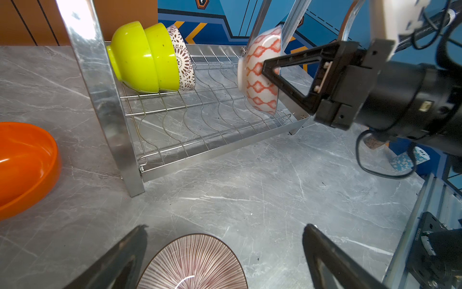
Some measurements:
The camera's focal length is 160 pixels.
Is the red-white bowl at (260, 72) higher or lower than the gripper's aim point in the wrist camera, and by what distance (centimetres)? 6.8 cm up
Please say if the red-white bowl at (260, 72) is on the left or right of the tool. right
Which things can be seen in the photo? Dish rack, bowls, striped round dish, robot grippers, grey table
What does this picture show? It shows a robot gripper holding a patterned bowl at a metal dish rack on a grey table, with other colourful dishes around.
From the wrist camera view, is the pinkish striped bowl at (195, 262) on the gripper's left side? (yes/no) yes
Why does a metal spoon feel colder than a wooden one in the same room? Metal conducts heat away from your hand faster than wood does.
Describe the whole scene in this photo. A metal dish rack stands on a grey tabletop, holding yellow-green bowls and a patterned one. A black robot gripper on the right holds a red and white patterned bowl at the rack. An orange bowl sits on the left, and a striped round dish lies in front, near the camera's own gripper fingers.
